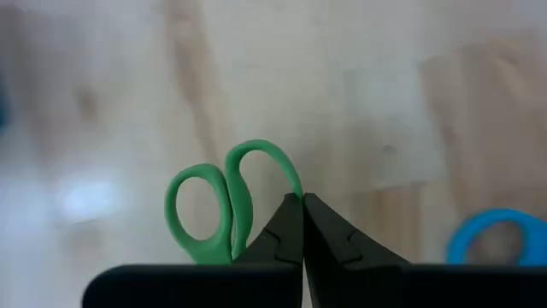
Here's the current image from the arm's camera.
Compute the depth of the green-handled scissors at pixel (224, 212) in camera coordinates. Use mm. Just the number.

110

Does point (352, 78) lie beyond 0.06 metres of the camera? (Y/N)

Y

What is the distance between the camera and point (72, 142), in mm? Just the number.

162

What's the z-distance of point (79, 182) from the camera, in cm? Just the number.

16.1

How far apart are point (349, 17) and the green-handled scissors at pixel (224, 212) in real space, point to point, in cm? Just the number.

10.0

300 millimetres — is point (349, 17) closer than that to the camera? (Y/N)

Y

